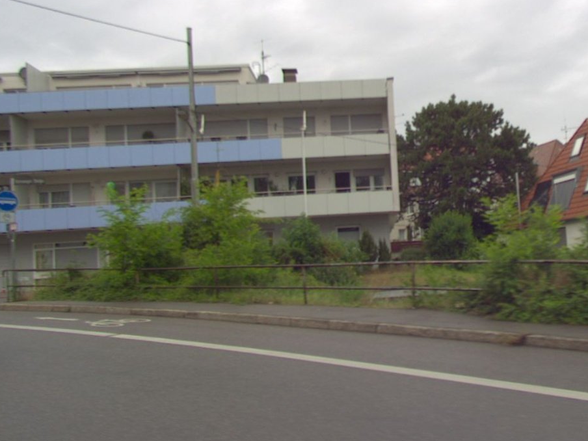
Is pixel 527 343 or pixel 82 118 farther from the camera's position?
pixel 82 118

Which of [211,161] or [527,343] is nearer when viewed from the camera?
[527,343]

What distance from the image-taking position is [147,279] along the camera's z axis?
18.5 metres

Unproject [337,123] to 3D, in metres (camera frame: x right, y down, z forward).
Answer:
(2.34, -4.82, 33.68)

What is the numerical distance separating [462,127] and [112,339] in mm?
37937

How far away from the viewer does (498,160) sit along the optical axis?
143 feet

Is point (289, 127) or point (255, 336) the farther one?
point (289, 127)

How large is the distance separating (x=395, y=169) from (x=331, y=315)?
2079cm

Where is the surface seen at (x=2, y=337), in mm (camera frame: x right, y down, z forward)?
(-3900, 1567, 9683)

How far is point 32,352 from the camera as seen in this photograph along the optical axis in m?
10.0

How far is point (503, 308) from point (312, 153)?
22.5m

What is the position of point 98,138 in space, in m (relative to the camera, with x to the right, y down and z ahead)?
(-9.53, -3.98, 34.89)

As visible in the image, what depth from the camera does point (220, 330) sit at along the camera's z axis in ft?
38.0

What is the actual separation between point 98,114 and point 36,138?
3688 mm

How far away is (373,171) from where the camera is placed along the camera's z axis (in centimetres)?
3325

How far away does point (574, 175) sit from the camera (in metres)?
37.2

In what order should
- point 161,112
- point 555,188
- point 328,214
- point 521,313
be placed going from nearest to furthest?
point 521,313 < point 328,214 < point 161,112 < point 555,188

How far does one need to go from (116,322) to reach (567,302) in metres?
8.70

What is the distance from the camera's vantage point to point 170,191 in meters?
34.6

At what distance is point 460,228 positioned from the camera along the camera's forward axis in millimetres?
33741

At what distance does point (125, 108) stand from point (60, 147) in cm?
429

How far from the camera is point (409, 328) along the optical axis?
9.48 meters

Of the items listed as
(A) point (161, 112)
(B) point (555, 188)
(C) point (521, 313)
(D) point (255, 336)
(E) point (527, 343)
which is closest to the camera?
(E) point (527, 343)
